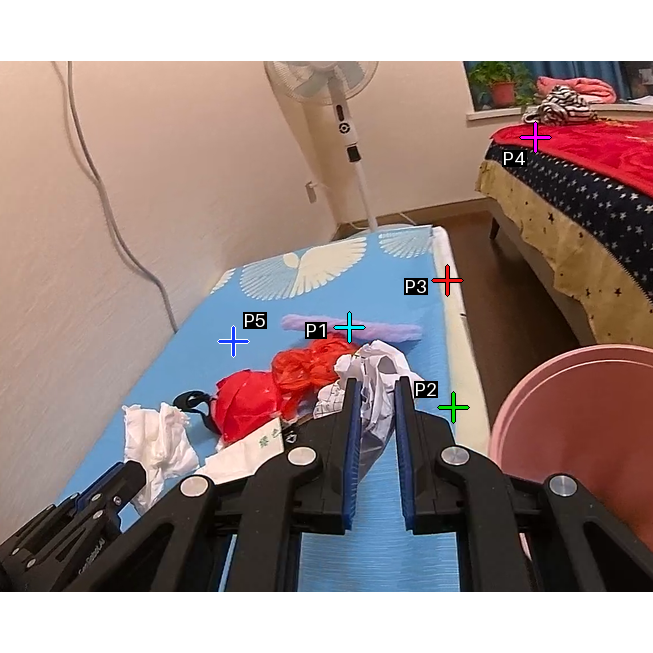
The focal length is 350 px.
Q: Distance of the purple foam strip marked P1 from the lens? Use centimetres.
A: The purple foam strip marked P1 sits about 35.1 cm away.
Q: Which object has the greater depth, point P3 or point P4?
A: Point P4 is more distant.
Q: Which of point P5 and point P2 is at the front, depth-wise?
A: Point P2.
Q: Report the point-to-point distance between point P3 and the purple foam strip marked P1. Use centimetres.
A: Roughly 18.4 cm in a straight line.
